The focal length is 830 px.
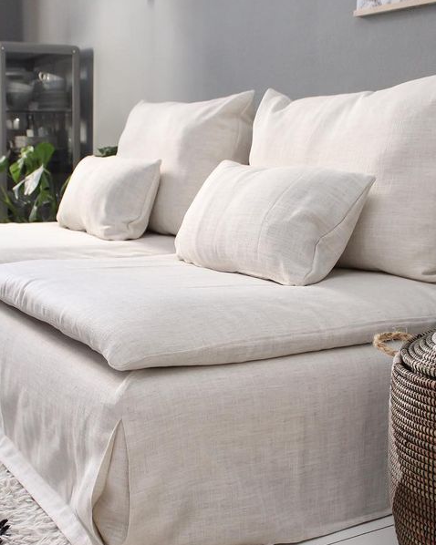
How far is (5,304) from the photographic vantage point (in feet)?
6.88

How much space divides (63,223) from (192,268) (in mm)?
1177

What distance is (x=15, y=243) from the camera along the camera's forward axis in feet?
8.41

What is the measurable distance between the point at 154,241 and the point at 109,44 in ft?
5.62

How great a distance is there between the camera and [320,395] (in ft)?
5.10

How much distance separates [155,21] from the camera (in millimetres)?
3653

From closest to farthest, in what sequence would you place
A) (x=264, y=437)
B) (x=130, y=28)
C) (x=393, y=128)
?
(x=264, y=437) → (x=393, y=128) → (x=130, y=28)

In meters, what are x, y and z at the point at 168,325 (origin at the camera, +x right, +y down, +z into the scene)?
(-0.09, 0.09, 1.47)

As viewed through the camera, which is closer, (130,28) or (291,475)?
(291,475)

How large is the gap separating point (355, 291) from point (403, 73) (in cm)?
87

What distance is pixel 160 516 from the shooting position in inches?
55.8

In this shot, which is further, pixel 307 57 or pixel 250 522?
pixel 307 57

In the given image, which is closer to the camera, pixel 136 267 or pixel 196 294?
pixel 196 294

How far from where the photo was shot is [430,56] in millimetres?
2248

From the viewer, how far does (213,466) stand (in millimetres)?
1456

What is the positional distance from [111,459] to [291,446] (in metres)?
0.34

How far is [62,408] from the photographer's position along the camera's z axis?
5.15ft

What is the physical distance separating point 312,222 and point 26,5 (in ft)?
12.5

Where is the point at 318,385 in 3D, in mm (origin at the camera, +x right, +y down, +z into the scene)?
(188, 212, 1555)

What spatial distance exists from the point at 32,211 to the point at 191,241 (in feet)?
6.33

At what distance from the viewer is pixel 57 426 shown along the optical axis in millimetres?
1605

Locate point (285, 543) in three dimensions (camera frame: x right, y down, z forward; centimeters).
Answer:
(12, 50, 155)

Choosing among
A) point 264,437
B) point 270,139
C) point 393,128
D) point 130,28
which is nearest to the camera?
point 264,437
